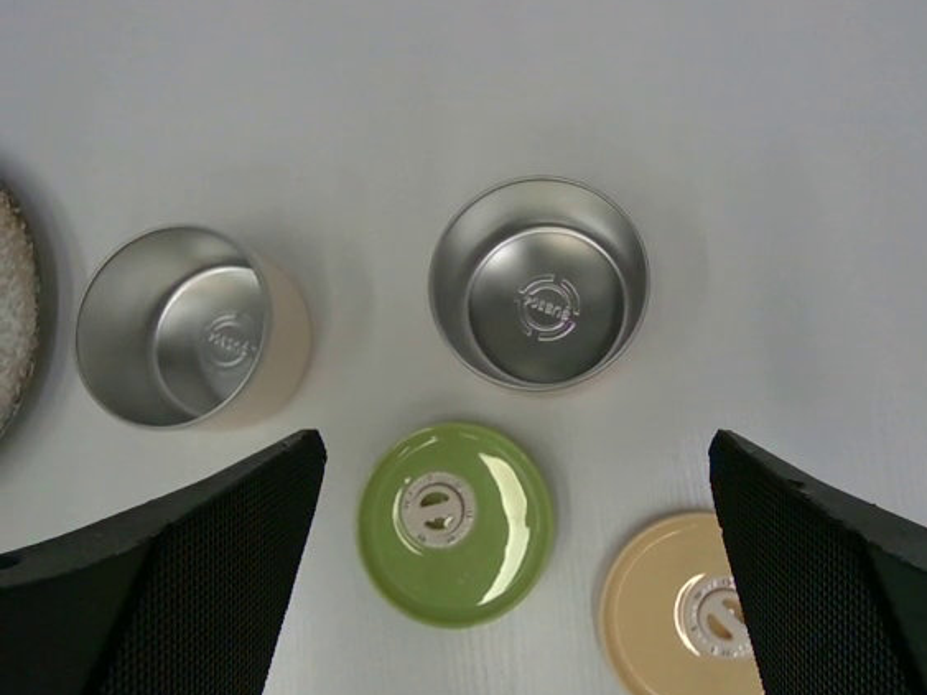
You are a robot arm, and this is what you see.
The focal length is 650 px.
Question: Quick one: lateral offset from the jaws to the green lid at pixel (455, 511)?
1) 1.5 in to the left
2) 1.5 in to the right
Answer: 1

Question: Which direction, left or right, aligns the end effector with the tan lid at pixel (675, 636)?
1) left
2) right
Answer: 2

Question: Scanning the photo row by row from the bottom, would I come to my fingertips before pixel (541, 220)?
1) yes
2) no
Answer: 1

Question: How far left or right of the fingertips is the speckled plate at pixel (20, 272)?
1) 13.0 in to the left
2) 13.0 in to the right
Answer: 1

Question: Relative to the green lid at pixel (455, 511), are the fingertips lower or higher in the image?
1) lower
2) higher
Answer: 2

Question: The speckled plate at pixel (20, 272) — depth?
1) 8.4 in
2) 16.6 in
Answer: 2

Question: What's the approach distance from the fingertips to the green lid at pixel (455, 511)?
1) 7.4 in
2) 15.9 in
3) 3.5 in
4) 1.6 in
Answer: 3

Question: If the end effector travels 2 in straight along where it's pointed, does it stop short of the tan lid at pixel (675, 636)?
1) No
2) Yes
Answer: 1

